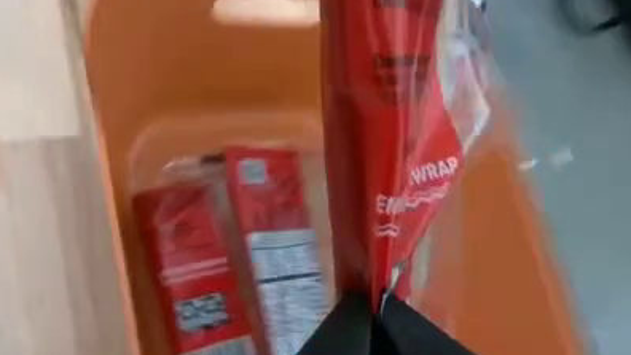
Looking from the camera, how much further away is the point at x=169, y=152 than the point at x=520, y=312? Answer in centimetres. 4.6
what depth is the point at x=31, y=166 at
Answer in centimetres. 26.7
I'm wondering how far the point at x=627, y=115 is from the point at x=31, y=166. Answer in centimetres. 187.5
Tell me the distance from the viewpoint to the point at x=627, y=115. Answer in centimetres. 170.7
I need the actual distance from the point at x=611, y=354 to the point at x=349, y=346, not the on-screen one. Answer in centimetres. 156.7
